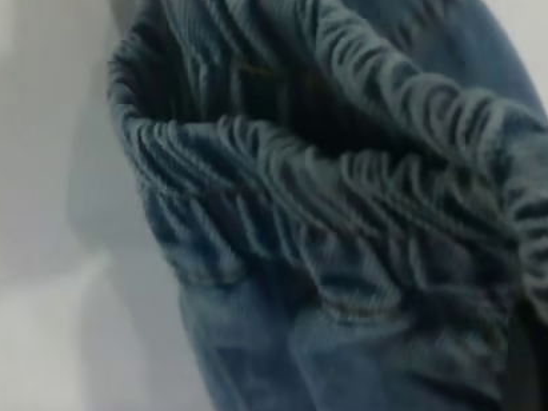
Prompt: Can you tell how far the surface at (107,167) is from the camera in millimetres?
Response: Its depth is about 233 mm.

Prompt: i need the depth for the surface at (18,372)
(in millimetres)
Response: Somewhere near 230 mm.

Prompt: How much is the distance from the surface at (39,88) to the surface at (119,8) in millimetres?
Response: Somewhere around 31 mm.

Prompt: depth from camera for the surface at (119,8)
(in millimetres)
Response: Depth: 225 mm.

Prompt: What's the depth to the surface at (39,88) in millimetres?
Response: Maybe 217 mm.

